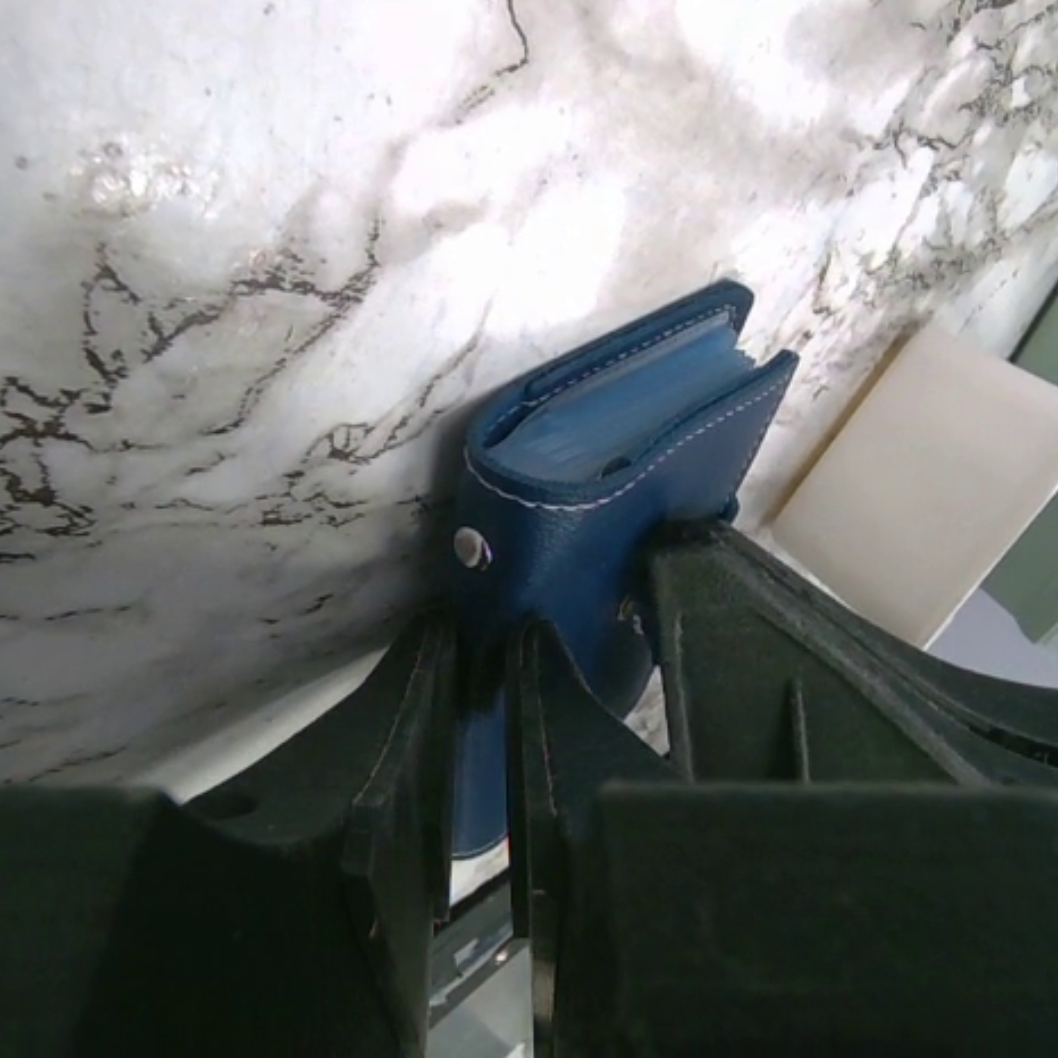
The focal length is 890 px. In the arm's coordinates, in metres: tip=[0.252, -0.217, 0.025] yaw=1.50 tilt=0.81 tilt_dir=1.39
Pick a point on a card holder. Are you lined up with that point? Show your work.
Card holder: pixel (627, 434)
Where the gripper would land if lowered vertically: (438, 594)
Offset right in the image ~ 0.027 m
Offset up in the image ~ 0.033 m
Image right, in the arm's axes = (cos(yaw), sin(yaw)) = (cos(1.50), sin(1.50)) = (0.071, 0.997)
Image up, in the arm's axes = (-sin(yaw), cos(yaw)) = (-0.997, 0.071)
Move = offset right * image right + offset up * image up = 0.027 * (0.071, 0.997) + 0.033 * (-0.997, 0.071) = (-0.031, 0.029) m
New position = tip + move = (0.252, -0.217) + (-0.031, 0.029) = (0.221, -0.188) m
Distance to move = sqrt((-0.031)**2 + 0.029**2) = 0.042 m
Lined up (within 0.02 m)? 0.042 >= 0.02, so no
